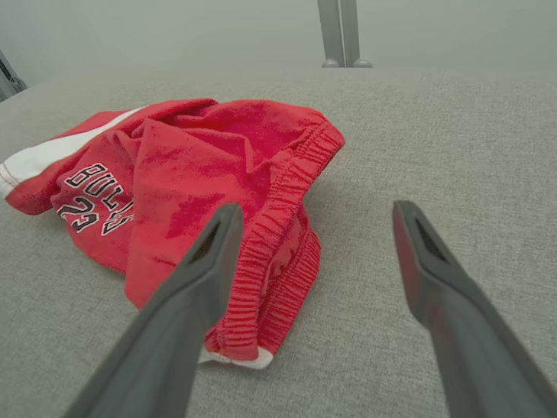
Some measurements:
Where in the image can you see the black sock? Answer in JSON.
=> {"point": null}
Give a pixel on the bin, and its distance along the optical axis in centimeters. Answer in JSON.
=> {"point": null, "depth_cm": null}
